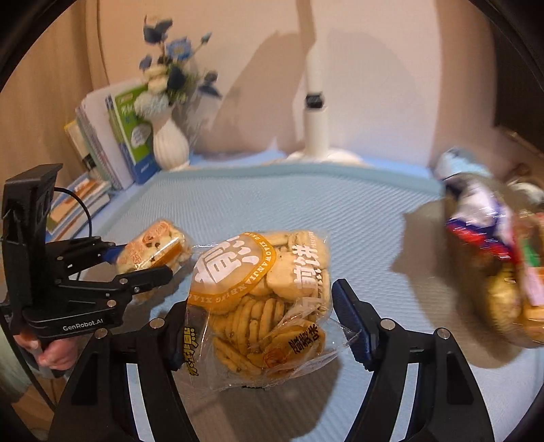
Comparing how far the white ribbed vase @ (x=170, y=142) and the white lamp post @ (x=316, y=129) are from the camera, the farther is the white ribbed vase.
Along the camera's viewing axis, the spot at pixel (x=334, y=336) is 80 mm out.
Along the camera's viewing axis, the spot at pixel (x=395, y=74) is 273 mm out.
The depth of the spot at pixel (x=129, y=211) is 354 mm.
